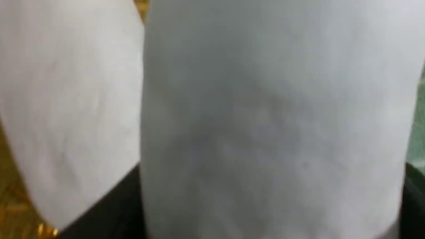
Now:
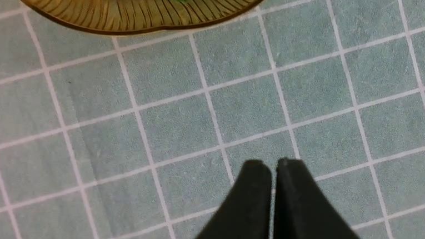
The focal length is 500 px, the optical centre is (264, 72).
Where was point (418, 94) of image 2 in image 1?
out of view
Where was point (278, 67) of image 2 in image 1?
out of view
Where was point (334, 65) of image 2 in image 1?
out of view
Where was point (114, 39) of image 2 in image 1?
out of view
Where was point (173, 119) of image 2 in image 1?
out of view
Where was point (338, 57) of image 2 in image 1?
out of view
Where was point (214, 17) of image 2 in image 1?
out of view
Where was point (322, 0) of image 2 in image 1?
out of view
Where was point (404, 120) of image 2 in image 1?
out of view
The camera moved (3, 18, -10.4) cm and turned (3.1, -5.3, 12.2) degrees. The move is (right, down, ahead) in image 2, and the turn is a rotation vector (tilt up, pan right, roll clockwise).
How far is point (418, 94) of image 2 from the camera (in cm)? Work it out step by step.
In image 1: out of view, so can't triangulate
Depth ≈ 34.2 cm
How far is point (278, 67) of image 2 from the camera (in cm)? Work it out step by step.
In image 1: out of view, so can't triangulate
Depth ≈ 33.4 cm
